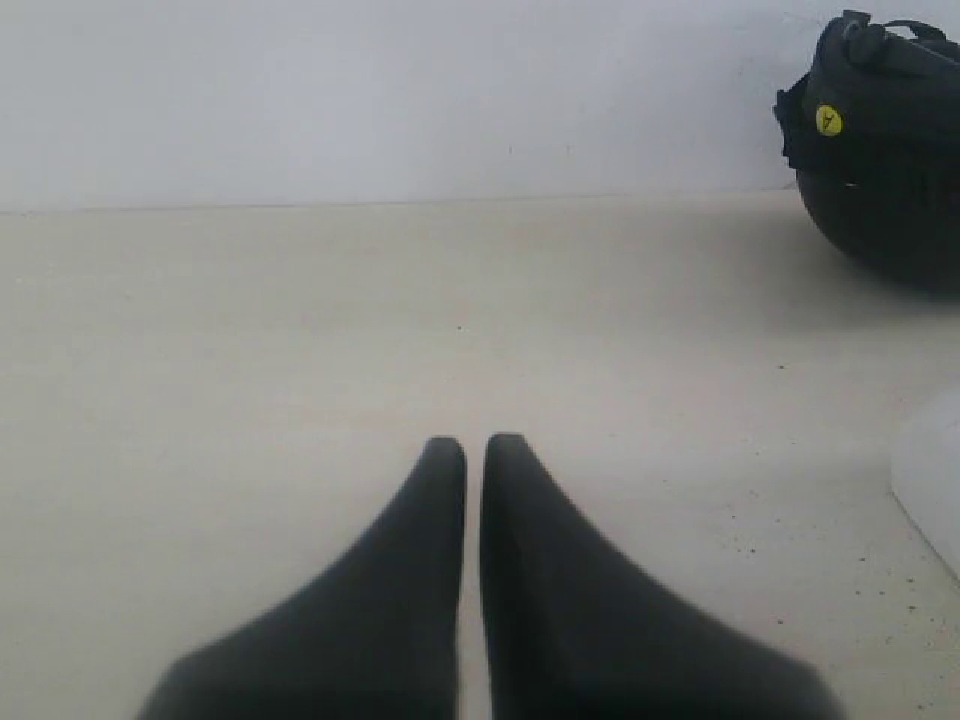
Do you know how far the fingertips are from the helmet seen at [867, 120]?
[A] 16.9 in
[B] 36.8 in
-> A
